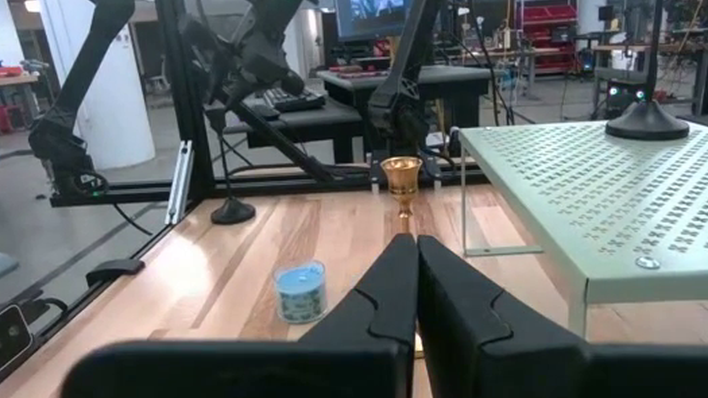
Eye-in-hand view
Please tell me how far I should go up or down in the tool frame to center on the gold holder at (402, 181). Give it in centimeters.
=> down by 6.4 cm
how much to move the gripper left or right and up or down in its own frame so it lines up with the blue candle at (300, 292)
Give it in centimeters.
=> left by 7.9 cm, down by 18.4 cm
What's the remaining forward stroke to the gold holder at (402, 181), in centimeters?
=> approx. 21.3 cm
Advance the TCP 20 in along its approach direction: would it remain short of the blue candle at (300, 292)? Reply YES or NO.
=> NO
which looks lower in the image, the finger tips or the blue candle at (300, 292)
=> the blue candle at (300, 292)
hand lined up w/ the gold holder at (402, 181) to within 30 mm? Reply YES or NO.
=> NO
